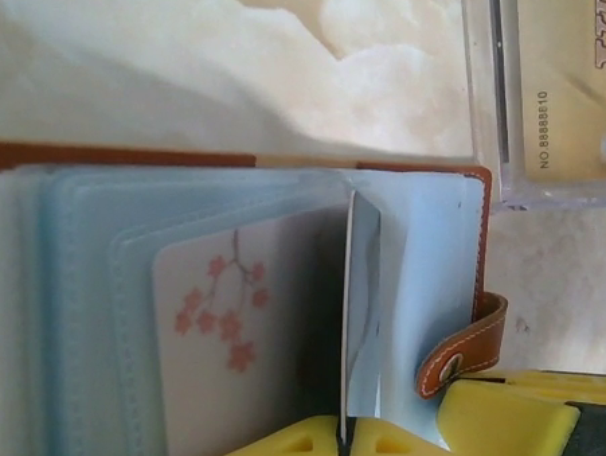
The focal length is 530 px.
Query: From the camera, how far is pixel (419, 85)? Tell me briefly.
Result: Maybe 5.7 inches.
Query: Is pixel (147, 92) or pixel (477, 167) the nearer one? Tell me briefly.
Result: Looks like pixel (147, 92).
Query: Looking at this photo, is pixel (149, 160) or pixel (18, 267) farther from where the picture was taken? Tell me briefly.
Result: That's pixel (149, 160).
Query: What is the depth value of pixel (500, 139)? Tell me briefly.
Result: I'd say 6.9 inches.
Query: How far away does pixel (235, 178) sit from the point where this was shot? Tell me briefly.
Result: I'd estimate 3.6 inches.
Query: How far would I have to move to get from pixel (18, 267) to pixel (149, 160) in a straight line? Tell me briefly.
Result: They're about 1.3 inches apart.
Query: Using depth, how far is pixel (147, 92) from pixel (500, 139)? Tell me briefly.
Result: ~4.9 inches
